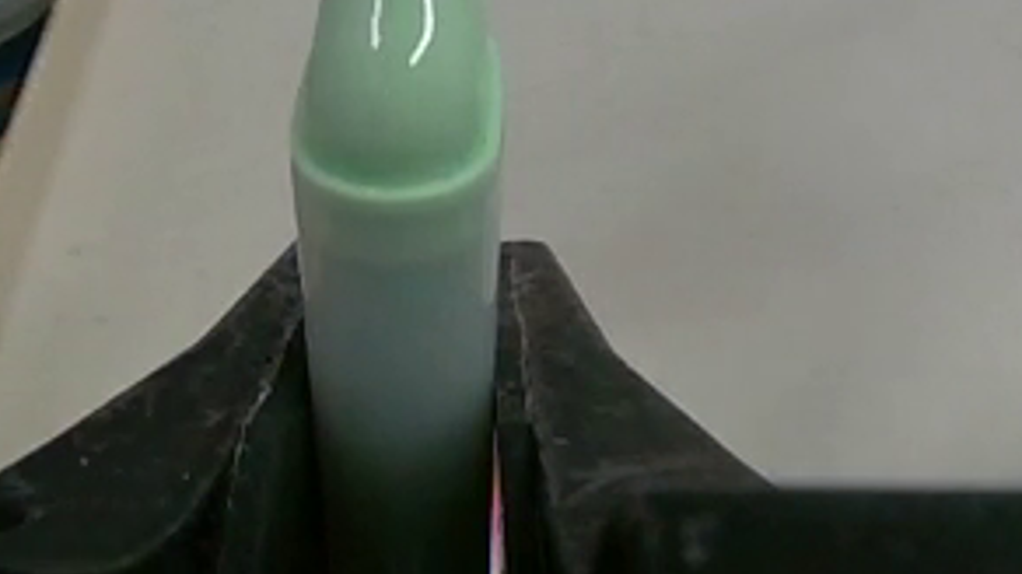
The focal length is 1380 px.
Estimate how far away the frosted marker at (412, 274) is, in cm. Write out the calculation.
Real size ≈ 1.5 cm
Edges: (302, 271), (494, 277)
Size in the image = √((494 − 302)² + (277 − 271)²) = 192 px
Depth = focal length × real size ÷ size in the image = 1380 × 1.5 ÷ 192 = 10.8 cm
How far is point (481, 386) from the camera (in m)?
0.104
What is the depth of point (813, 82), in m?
0.479
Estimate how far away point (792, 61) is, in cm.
48.1
